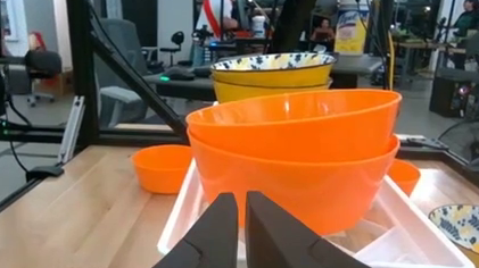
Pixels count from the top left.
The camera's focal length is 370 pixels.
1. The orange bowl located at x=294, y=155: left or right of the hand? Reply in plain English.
Right!
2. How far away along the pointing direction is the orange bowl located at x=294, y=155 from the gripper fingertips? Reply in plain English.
5.5 cm forward.
